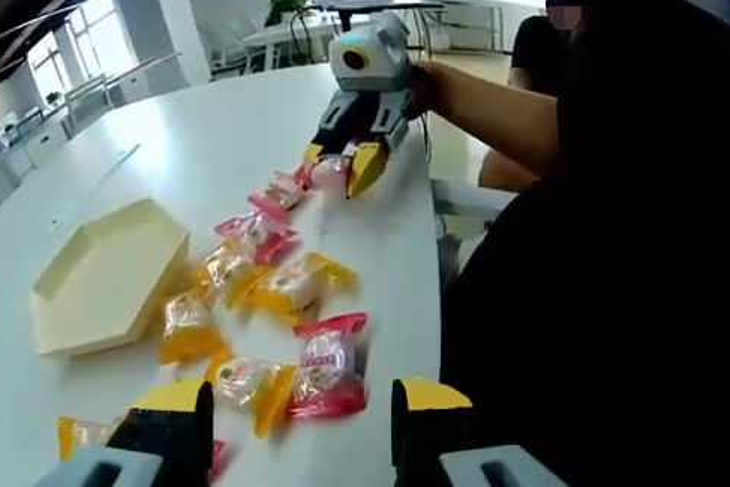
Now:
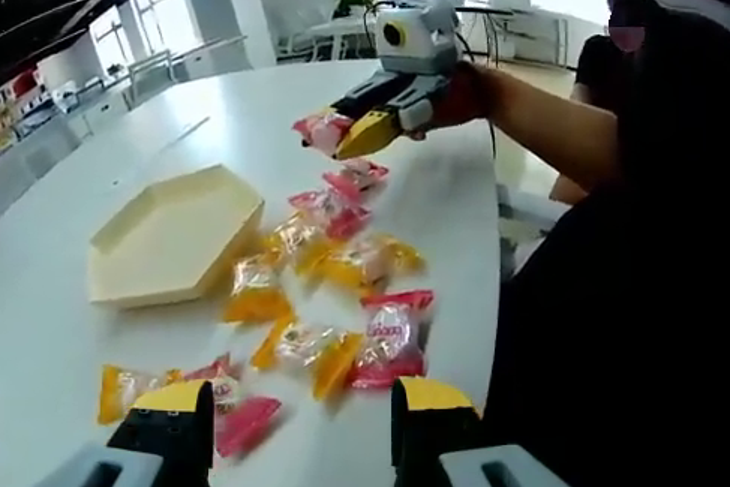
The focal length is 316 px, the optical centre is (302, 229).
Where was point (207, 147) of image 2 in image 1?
[138, 178]
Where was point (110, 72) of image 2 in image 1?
[49, 100]
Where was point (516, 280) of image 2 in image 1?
[460, 279]
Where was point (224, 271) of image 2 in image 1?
[155, 312]
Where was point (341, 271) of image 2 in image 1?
[270, 301]
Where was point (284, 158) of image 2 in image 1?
[213, 181]
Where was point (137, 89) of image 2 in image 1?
[75, 116]
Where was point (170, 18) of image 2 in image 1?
[105, 40]
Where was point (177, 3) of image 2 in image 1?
[112, 24]
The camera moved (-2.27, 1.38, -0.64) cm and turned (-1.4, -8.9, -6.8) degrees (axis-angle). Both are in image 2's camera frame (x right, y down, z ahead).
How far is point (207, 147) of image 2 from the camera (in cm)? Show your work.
Match in image 1: (138, 178)
Lens distortion: too large to triangulate
Depth by eye ≈ 52.4 cm
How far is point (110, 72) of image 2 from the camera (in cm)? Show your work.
Match in image 1: (49, 100)
Lens distortion: too large to triangulate
Depth by eye ≈ 398.5 cm
